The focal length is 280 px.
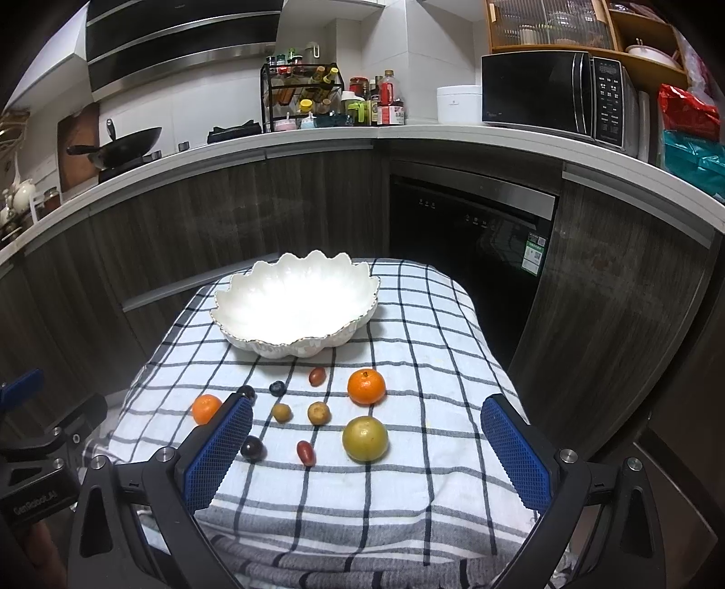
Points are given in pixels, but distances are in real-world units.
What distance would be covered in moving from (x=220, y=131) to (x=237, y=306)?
2.397 ft

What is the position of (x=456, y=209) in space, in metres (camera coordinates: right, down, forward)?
(0.230, -0.263, 0.655)

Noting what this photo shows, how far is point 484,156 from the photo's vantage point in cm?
51.2

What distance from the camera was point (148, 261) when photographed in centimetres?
64.5

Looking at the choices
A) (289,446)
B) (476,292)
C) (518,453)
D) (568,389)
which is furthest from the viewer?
(476,292)

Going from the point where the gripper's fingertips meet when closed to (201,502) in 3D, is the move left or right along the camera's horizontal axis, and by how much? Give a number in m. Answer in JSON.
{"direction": "left", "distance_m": 0.051}

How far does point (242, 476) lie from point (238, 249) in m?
0.713

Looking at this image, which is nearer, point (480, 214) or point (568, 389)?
point (568, 389)

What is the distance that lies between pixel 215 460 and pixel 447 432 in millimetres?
270

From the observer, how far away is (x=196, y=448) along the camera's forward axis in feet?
0.219

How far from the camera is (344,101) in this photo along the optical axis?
3.015ft

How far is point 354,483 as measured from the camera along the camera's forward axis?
0.794 ft

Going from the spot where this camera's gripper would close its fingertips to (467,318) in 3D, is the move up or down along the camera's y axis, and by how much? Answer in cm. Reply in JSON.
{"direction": "up", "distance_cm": 2.6}

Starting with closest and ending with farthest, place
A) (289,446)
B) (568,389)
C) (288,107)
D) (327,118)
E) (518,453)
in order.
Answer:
(518,453) → (289,446) → (568,389) → (327,118) → (288,107)

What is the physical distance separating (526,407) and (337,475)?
1.904ft

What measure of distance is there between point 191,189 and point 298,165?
1.079 ft

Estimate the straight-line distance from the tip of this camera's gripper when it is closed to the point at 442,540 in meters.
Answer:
0.177

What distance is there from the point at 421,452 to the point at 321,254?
420mm

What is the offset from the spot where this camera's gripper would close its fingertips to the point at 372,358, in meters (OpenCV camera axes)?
(0.008, 0.030, 0.271)

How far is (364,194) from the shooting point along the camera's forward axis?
89.7cm

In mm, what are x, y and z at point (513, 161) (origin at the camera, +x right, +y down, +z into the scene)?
(300, -309, 452)

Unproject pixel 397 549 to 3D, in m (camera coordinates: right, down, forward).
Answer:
(0.027, 0.203, 0.173)

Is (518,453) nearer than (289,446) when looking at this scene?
Yes

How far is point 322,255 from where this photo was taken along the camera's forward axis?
555mm

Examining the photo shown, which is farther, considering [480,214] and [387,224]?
[387,224]

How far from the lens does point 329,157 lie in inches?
30.45

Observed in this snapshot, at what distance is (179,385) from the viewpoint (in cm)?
34.5
